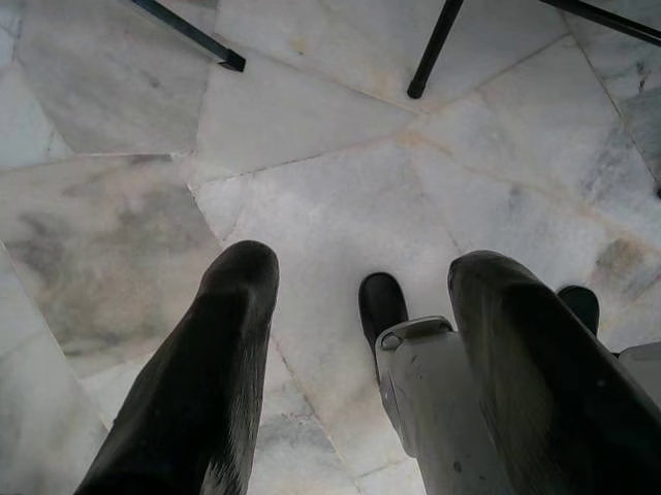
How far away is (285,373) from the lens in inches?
25.49

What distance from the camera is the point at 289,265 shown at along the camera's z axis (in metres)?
0.648

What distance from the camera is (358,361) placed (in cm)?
64.4

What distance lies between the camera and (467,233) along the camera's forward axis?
0.642m

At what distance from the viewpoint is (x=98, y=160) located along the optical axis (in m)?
0.657

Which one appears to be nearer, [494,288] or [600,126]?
[494,288]

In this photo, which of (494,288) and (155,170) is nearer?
(494,288)

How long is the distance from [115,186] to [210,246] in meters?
0.180

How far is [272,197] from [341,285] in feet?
0.565

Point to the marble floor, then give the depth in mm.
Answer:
(310, 155), 646 mm

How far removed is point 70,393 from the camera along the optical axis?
26.06 inches

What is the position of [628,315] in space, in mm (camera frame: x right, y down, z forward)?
(449, 102, 637)

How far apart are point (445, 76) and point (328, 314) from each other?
1.331ft

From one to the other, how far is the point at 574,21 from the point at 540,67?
0.287 feet

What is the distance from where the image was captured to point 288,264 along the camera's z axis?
2.126 feet

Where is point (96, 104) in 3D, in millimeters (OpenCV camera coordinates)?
(-375, -227, 656)

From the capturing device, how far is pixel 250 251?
97 mm
